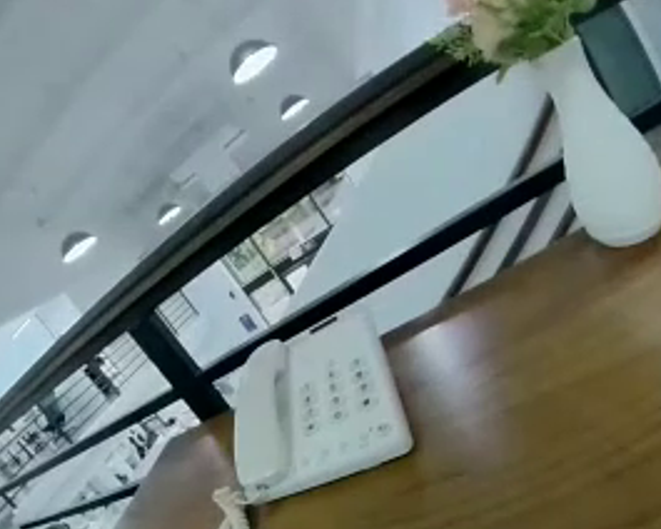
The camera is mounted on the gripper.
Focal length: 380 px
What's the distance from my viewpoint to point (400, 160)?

97.7in

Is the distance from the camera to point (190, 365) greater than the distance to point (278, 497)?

Yes

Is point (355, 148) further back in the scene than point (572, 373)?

Yes

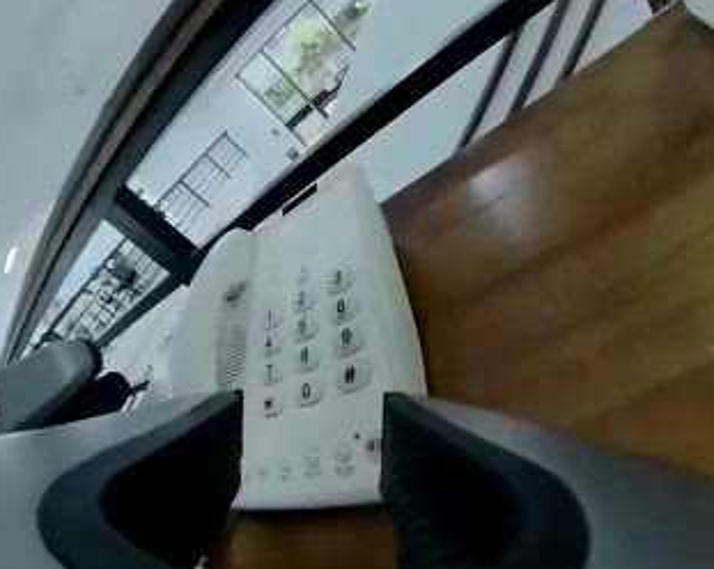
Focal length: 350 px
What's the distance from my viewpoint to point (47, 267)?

25.7in

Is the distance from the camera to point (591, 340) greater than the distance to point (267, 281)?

No

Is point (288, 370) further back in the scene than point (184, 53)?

No

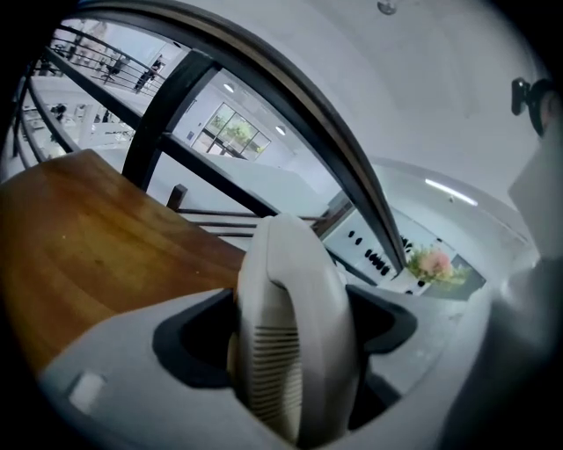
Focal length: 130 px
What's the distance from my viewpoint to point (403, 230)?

132.5in

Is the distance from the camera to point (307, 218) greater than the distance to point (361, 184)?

Yes

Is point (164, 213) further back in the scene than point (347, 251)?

No

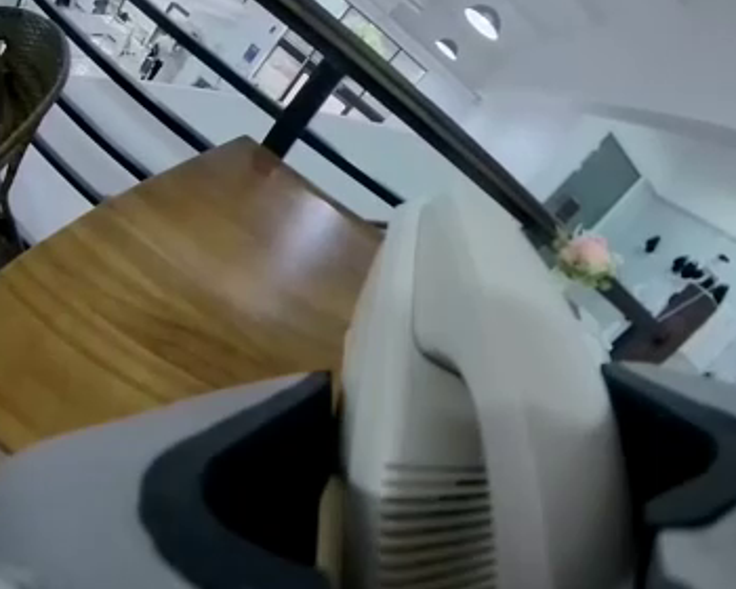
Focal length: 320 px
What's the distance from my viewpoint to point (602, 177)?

142.6in

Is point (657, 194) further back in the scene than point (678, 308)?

Yes

